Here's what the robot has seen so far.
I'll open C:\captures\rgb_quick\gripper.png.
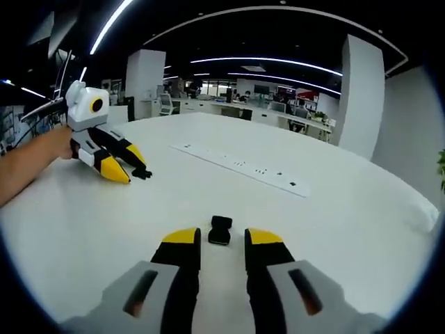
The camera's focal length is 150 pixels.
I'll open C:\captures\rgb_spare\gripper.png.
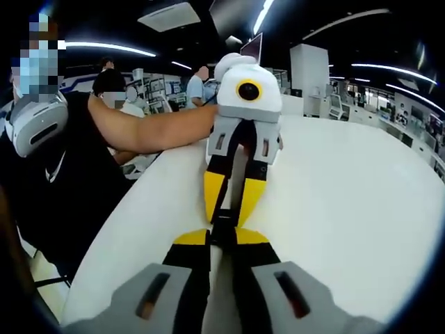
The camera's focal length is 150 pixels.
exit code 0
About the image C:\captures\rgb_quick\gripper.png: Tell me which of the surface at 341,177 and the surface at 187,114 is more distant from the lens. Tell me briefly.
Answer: The surface at 187,114 is the farther one.
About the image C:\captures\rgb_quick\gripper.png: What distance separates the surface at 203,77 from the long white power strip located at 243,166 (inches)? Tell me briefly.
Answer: Just about 223 inches.
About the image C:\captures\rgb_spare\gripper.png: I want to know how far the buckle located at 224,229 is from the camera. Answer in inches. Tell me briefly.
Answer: It's about 5 inches away.
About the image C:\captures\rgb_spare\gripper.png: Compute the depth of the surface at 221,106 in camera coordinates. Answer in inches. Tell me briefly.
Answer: Looks like 7 inches.
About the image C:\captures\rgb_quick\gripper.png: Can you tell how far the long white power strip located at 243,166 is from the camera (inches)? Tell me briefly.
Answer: 10 inches or so.
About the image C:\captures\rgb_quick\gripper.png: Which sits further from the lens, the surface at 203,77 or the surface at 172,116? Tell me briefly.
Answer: It's the surface at 203,77.
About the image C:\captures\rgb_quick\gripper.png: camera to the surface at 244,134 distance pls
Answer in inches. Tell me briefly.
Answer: Depth: 19 inches.
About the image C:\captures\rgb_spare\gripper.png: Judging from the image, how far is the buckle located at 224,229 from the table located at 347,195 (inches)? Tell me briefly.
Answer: About 7 inches, straight-line.
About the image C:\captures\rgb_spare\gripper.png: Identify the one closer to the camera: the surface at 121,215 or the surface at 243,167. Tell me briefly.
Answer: Looks like the surface at 121,215.
